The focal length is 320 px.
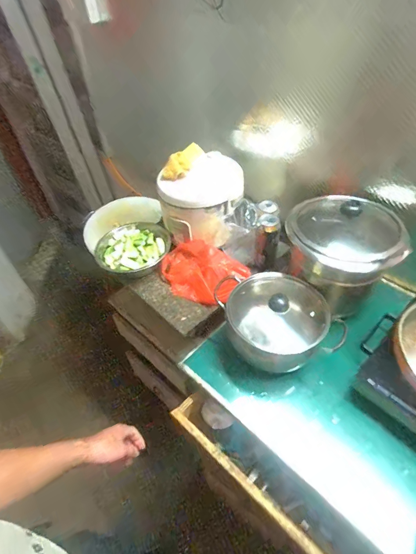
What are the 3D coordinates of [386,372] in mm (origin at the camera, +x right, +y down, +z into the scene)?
(370, 199, 667)

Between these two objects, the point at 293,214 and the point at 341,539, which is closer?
the point at 341,539

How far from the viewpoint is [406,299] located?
787 millimetres

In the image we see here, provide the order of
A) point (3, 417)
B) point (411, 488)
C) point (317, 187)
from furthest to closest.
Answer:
point (3, 417) → point (317, 187) → point (411, 488)

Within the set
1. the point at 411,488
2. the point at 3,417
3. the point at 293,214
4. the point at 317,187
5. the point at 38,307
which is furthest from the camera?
the point at 38,307

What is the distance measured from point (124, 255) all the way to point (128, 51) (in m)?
0.71

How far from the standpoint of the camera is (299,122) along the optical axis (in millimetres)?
1007

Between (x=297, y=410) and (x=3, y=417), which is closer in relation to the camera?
(x=297, y=410)

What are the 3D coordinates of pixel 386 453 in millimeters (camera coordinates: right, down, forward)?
(344, 341, 620)

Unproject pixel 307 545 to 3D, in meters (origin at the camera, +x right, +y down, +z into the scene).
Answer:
(0.179, 0.483, 0.577)

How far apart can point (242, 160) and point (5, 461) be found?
1006 mm

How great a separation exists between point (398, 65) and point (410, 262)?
0.57 m

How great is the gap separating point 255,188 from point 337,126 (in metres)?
0.32

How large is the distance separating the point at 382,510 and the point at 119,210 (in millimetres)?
1254

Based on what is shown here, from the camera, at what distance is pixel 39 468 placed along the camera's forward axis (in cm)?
49.2

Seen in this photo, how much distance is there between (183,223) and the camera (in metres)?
0.99

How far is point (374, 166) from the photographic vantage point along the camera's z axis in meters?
1.09

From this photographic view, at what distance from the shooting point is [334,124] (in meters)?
1.02

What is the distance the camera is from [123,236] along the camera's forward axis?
1049 mm

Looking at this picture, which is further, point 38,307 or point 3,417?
point 38,307

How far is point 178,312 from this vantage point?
91.4 cm

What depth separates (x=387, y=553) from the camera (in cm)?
56.1

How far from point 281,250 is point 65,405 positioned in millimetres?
1537
